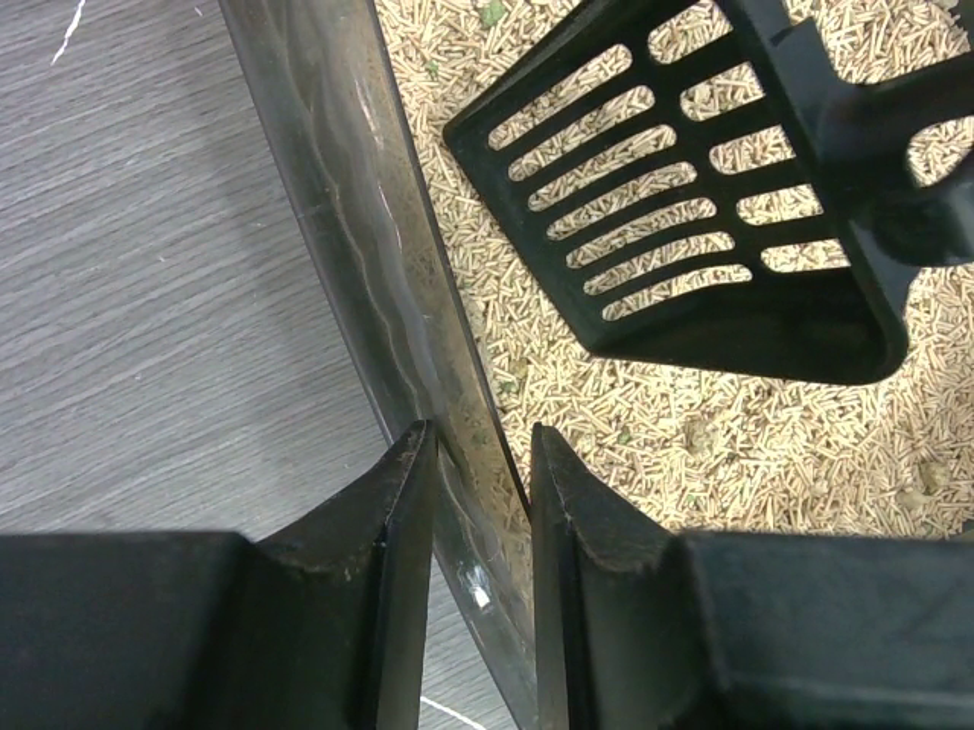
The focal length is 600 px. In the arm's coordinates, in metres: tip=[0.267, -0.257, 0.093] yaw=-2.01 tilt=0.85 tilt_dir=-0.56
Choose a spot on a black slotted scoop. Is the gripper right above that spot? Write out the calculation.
Black slotted scoop: pixel (824, 326)
Where the gripper would land: (478, 435)
Offset right in the image ≈ 0.077 m
Offset up in the image ≈ 0.029 m
Image right, in the arm's axes = (cos(yaw), sin(yaw)) = (cos(-2.01), sin(-2.01)) = (-0.425, -0.905)
Image up, in the arm's axes = (-sin(yaw), cos(yaw)) = (0.905, -0.425)
Move = offset right × image right + offset up × image up = 0.077 × (-0.425, -0.905) + 0.029 × (0.905, -0.425) = (-0.006, -0.082) m
New position = tip + move = (0.267, -0.257) + (-0.006, -0.082) = (0.261, -0.339) m
Length of the move = √((-0.006)² + (-0.082)²) = 0.082 m
Lined up (within 0.02 m)? 0.082 ≥ 0.02, so no
